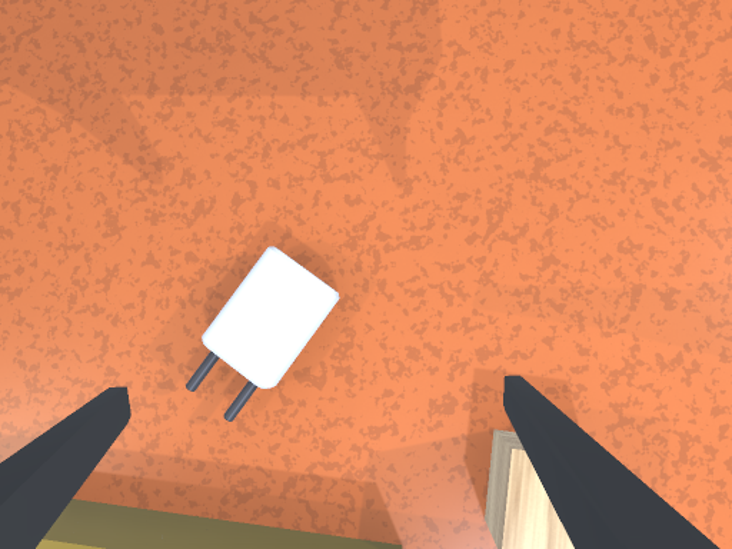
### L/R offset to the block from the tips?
6.1 centimetres right.

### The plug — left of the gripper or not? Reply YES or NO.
YES.

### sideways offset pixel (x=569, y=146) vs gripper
9.6 centimetres right.

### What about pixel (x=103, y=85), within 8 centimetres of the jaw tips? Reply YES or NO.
NO.

